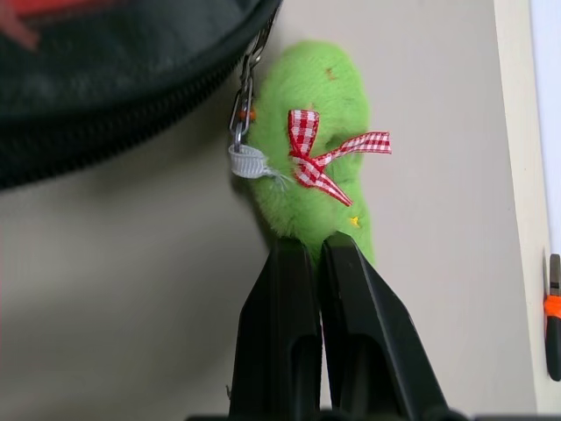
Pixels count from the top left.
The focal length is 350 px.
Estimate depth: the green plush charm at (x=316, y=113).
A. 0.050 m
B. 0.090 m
B

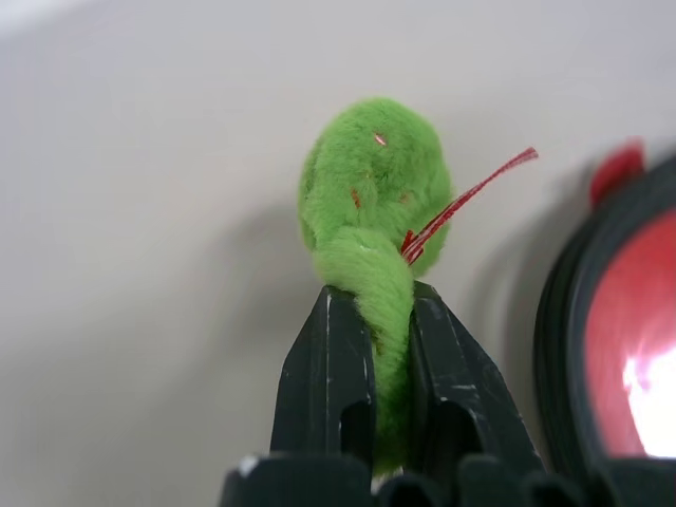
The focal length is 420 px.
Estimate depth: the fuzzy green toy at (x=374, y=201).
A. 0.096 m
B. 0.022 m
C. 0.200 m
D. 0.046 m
A

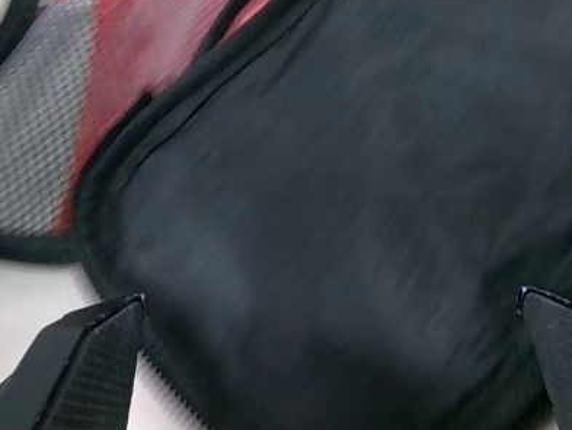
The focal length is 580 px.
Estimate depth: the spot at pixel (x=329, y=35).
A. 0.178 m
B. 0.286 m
A

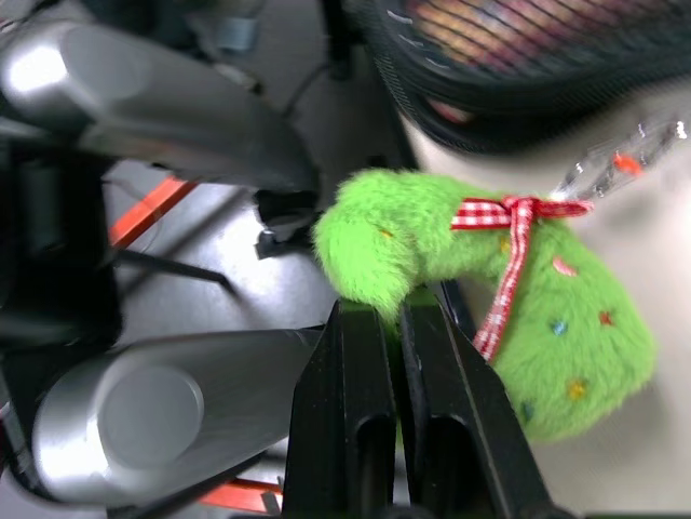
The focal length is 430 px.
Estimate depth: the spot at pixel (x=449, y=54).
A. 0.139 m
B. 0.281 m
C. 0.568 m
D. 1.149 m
A

